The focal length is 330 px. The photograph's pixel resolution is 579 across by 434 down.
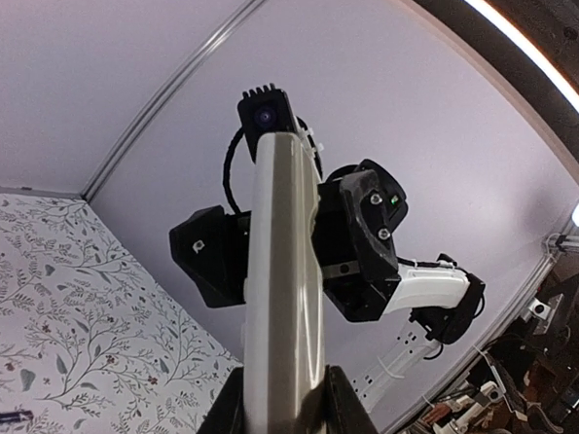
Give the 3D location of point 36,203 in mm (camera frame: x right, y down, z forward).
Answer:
(-518, -25, 545)

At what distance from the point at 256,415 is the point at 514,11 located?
2.82 meters

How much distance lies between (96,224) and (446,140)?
0.86m

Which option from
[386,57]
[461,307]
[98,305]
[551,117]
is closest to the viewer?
[461,307]

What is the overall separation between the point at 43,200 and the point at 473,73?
1.07 metres

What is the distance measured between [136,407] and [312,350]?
1.410 ft

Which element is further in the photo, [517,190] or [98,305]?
[517,190]

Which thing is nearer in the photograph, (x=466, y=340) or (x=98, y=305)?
(x=98, y=305)

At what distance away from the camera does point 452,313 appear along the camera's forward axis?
0.46 metres

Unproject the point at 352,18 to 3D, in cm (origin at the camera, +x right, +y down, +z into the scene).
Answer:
(16.7, -52.0, 75.3)

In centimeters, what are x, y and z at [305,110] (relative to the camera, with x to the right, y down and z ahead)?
(3.7, -25.3, 76.1)

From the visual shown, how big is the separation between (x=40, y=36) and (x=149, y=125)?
0.43m

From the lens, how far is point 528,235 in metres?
0.70

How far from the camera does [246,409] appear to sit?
0.07m

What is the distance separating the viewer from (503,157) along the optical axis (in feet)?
2.34

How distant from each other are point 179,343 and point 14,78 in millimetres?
568

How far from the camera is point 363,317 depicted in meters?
0.32

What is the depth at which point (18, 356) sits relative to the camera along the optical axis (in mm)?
279

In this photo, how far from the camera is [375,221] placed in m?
0.20

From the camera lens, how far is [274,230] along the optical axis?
0.302 ft

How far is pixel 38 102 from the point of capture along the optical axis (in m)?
0.46

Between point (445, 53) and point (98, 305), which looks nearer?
point (98, 305)

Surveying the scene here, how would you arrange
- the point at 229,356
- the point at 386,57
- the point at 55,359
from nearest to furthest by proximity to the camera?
the point at 55,359 < the point at 229,356 < the point at 386,57
